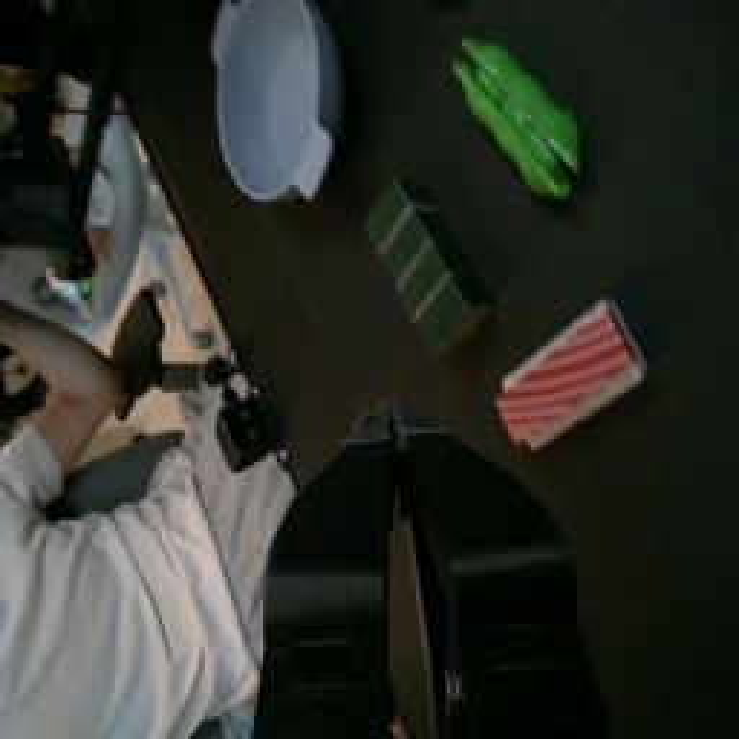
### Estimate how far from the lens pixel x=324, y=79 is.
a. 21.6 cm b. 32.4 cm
b.

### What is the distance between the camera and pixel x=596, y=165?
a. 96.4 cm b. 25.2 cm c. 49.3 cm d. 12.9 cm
b.

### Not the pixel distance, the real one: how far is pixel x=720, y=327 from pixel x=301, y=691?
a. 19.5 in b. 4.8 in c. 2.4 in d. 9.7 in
d.

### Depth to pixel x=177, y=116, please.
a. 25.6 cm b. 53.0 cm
b.

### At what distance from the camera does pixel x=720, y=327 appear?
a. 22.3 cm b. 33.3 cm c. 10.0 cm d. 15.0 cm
a.

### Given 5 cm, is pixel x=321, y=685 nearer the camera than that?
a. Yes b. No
b.

